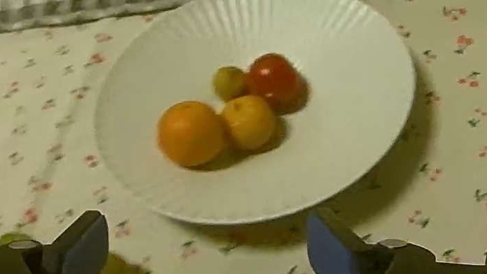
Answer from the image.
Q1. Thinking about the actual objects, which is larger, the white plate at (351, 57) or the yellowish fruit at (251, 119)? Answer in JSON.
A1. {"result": "white plate"}

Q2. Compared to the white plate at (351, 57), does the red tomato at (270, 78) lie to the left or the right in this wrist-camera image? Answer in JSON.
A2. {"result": "left"}

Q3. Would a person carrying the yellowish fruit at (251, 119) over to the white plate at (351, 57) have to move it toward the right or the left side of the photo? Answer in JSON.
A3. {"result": "right"}

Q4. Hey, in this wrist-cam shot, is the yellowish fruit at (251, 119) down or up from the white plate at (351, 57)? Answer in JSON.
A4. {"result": "down"}

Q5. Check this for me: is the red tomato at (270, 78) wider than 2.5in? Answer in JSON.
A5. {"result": false}

